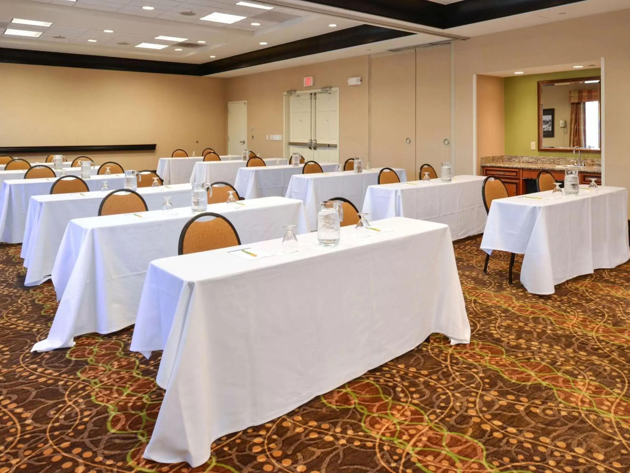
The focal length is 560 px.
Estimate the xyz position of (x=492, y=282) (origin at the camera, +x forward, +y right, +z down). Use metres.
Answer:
(5.50, 1.74, 0.45)

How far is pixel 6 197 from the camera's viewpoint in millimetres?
6758

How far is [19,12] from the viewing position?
340 inches

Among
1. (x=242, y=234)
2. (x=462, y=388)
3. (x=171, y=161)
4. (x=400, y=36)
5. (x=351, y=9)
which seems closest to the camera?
(x=462, y=388)

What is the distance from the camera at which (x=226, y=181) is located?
11.0 metres

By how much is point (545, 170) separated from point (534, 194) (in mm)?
2613

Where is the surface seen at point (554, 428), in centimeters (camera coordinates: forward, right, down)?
(281, 120, 96)

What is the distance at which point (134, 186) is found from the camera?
19.0ft

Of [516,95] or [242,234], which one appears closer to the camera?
[242,234]

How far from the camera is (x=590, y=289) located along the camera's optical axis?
5265 mm

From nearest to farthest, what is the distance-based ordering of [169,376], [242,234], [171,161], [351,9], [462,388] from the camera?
[169,376]
[462,388]
[242,234]
[351,9]
[171,161]

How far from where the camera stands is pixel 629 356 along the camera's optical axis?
3.69 m

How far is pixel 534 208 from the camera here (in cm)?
508

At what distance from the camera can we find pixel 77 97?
46.1ft

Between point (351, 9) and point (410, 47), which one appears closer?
point (351, 9)

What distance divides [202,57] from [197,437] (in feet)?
42.7

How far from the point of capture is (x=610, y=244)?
6.10 m

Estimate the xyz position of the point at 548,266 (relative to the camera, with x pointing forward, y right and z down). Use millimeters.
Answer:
(4974, 2066, 262)

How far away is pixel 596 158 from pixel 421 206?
12.2ft

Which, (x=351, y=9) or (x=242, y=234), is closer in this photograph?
(x=242, y=234)

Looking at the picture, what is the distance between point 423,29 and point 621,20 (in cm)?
261

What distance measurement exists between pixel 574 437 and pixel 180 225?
10.2 ft

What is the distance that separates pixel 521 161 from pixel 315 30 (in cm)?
438
